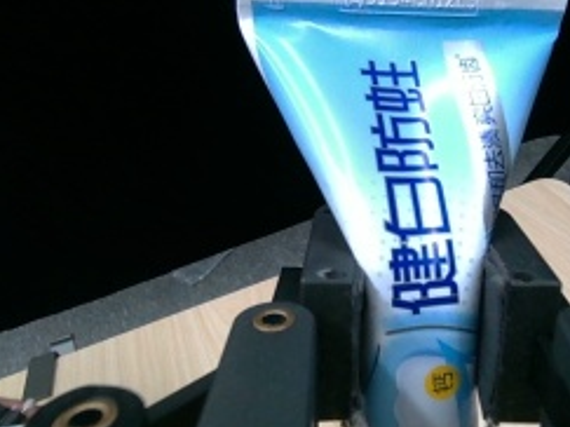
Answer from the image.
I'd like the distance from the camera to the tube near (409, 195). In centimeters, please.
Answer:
8.3 centimeters
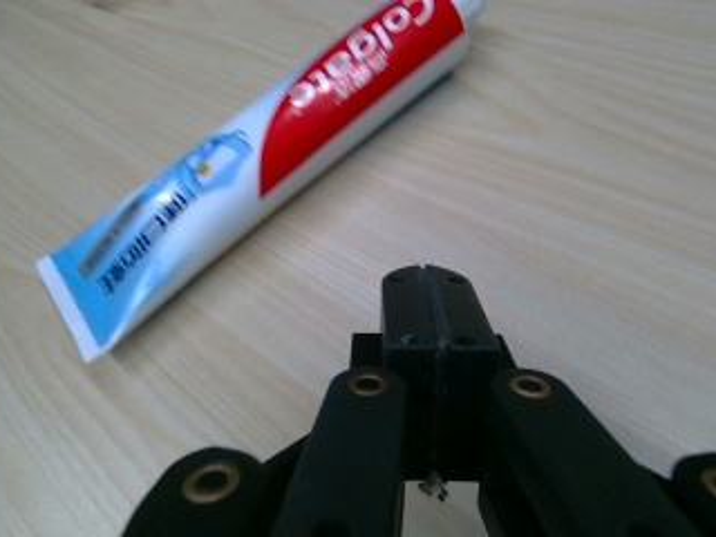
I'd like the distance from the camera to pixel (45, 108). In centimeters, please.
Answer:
25.6 centimeters
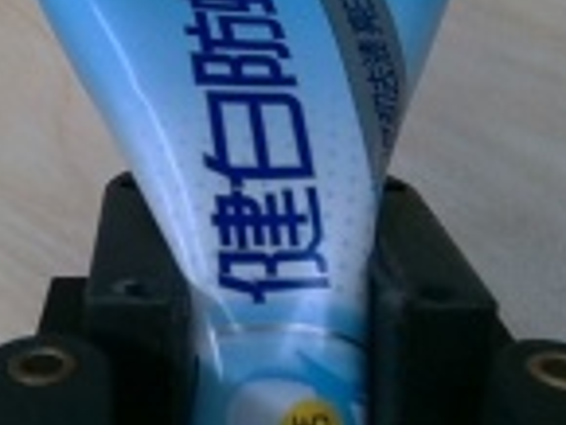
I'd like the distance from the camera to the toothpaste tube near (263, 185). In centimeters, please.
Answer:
8.5 centimeters
